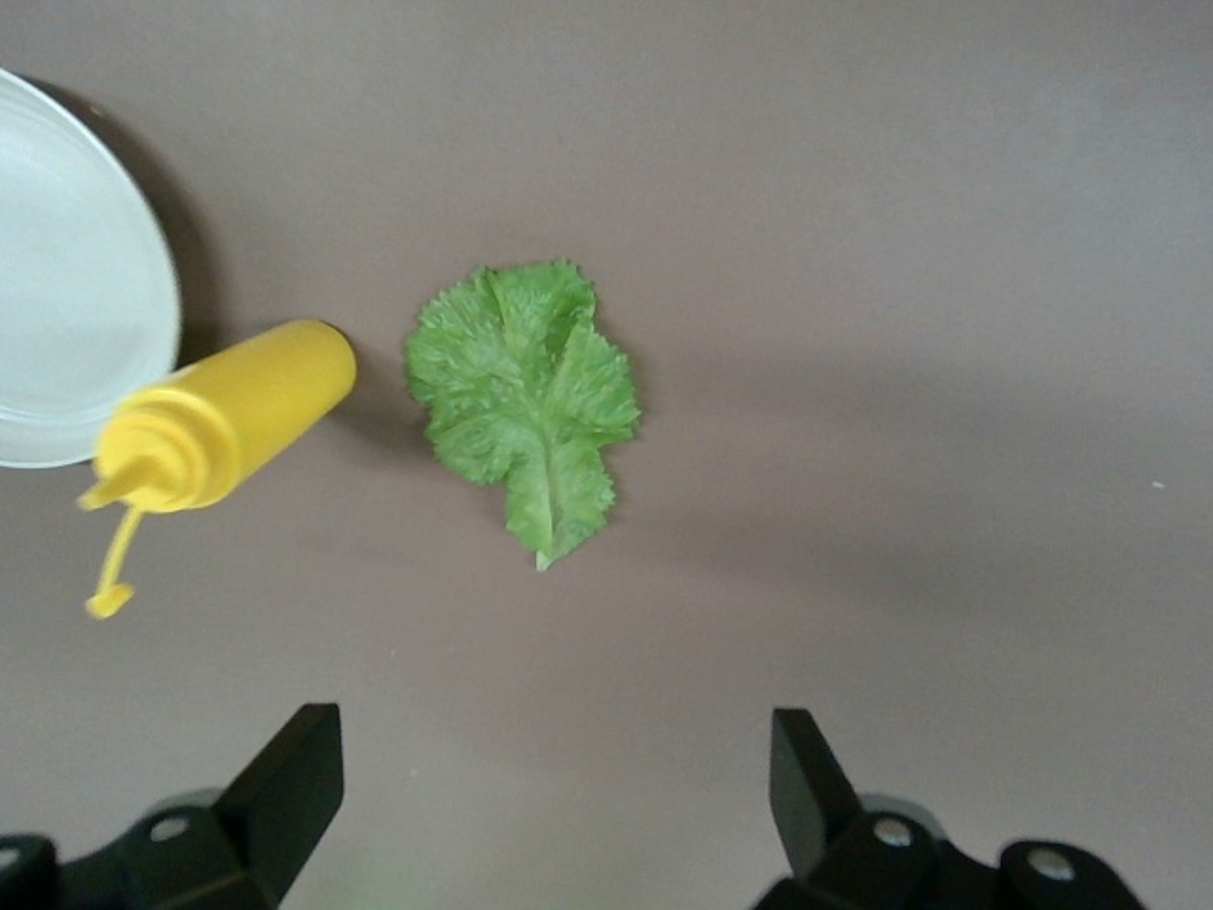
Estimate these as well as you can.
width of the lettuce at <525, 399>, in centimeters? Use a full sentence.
Width-wise, the lettuce at <525, 399> comes in at 11.2 cm.
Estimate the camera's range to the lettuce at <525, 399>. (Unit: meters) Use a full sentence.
Looking through the camera, the lettuce at <525, 399> is about 0.379 m away.
